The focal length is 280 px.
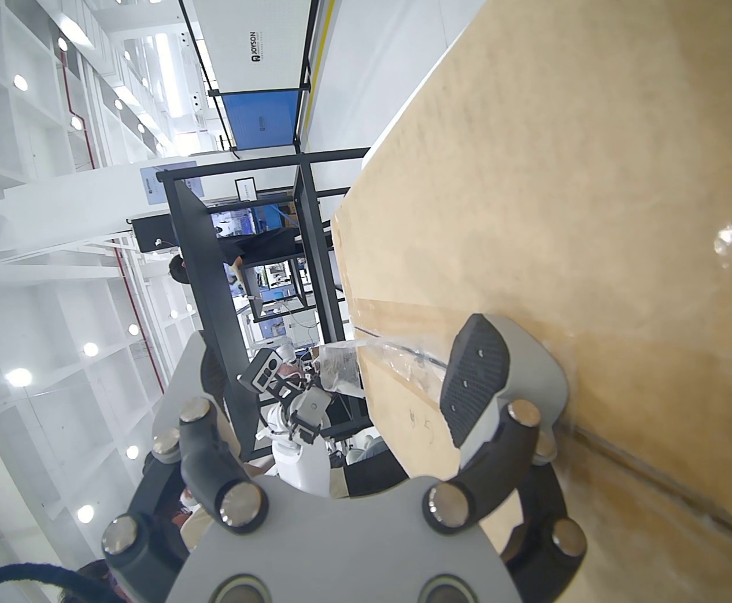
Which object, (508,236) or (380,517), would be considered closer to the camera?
(380,517)

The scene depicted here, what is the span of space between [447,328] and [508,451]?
71mm

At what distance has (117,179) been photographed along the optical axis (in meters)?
2.857

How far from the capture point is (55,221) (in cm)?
269.5

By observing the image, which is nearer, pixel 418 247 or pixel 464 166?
pixel 464 166

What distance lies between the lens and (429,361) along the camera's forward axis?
162 mm

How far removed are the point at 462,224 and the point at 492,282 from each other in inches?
1.03

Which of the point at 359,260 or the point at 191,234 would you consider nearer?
the point at 359,260

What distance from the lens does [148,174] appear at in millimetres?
2951

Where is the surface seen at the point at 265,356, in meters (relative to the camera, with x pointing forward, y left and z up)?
(0.416, 0.154, -0.088)

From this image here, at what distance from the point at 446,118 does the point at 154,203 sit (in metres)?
3.925

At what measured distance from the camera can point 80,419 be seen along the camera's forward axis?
3.130 metres

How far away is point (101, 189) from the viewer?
2.819 metres

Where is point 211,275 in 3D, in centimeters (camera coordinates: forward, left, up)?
(76.9, 44.1, 6.5)

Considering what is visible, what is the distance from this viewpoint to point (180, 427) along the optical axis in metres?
0.075

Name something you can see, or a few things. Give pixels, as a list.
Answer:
- box (544, 200)

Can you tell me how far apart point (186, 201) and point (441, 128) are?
2.569ft

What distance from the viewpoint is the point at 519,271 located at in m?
0.090
